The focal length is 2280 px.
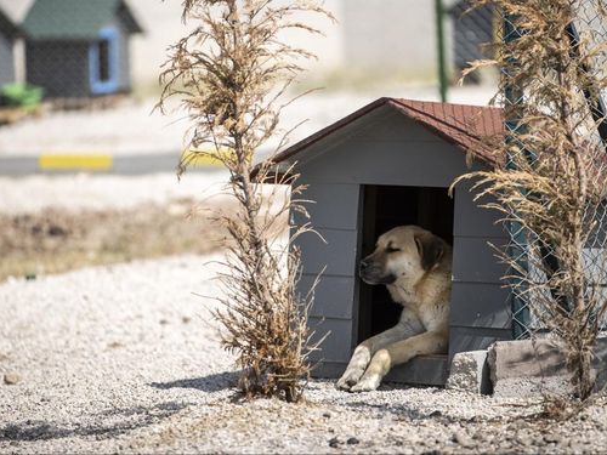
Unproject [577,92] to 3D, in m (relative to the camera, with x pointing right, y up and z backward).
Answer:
(1.28, 0.63, -10.69)

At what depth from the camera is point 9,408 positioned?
12505 mm

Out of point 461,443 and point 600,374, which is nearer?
point 461,443

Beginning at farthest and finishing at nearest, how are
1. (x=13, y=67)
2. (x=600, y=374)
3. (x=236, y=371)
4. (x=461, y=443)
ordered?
(x=13, y=67)
(x=236, y=371)
(x=600, y=374)
(x=461, y=443)

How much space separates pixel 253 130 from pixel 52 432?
5.93 ft

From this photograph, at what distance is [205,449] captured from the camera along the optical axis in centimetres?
968

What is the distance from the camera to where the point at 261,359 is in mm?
10905

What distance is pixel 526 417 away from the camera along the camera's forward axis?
10.4 meters

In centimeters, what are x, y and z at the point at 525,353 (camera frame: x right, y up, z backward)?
(112, -64, -1154)

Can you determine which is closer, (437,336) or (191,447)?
(191,447)

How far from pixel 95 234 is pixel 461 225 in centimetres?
1322

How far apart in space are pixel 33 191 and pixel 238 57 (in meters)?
19.3

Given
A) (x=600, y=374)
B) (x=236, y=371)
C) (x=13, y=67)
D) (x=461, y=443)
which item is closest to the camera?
(x=461, y=443)

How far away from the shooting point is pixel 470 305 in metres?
12.4

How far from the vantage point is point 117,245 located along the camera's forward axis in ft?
79.2

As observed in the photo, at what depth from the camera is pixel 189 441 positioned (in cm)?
996

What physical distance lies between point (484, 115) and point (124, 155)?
20552 mm

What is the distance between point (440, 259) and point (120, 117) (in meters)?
31.4

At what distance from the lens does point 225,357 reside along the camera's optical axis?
588 inches

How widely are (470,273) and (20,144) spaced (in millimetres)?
26877

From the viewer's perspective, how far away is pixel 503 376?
11.6 meters

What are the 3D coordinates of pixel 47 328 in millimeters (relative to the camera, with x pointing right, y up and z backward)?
(-1933, -762, -17237)

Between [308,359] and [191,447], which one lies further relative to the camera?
[308,359]
